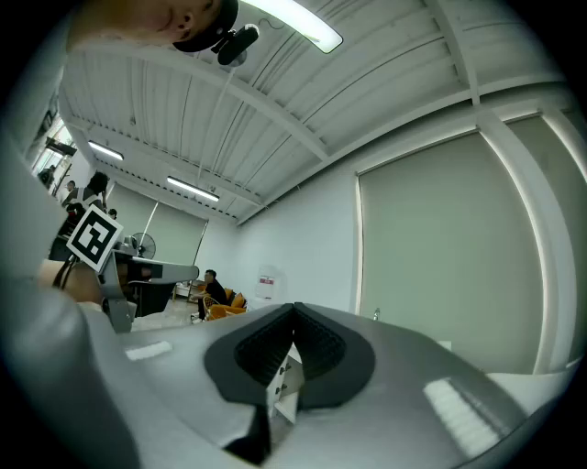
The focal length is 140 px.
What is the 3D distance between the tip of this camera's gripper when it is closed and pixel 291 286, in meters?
1.63

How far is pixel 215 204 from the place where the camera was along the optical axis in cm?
369.6

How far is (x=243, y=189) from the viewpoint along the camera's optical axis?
2796 millimetres

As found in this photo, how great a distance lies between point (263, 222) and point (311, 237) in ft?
5.49

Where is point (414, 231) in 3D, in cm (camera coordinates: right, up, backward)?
(99.4, 1.7, -92.9)

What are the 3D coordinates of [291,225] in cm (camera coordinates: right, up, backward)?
(-3.3, 11.5, -210.1)

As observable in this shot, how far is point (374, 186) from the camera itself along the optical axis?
1.36 m

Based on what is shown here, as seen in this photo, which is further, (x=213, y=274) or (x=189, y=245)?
(x=189, y=245)

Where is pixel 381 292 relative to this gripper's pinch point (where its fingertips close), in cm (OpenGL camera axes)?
(73.2, -43.9, -87.6)

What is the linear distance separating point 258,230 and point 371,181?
8.145 ft

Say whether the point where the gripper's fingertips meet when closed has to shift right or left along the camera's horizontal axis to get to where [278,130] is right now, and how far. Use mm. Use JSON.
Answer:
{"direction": "left", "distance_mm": 183}

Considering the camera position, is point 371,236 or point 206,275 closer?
point 371,236

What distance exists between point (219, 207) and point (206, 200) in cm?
45.4

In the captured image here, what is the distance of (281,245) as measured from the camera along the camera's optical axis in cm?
213.1

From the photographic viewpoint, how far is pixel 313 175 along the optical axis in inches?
83.27

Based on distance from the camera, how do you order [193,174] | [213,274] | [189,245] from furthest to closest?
[189,245]
[213,274]
[193,174]

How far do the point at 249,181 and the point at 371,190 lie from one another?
2157mm

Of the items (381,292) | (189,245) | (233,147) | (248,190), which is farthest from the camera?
(189,245)

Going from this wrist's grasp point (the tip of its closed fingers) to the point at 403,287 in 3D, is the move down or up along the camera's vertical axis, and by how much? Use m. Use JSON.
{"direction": "down", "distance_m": 0.363}

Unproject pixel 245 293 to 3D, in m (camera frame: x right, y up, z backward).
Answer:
(-0.973, -1.224, -2.594)

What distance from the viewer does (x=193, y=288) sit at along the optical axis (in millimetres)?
3136

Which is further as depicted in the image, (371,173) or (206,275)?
(206,275)

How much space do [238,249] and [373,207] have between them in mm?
3688

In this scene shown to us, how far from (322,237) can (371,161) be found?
1063 millimetres

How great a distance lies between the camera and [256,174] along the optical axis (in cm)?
234.6

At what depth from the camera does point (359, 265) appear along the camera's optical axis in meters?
1.20

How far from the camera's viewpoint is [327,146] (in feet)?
5.33
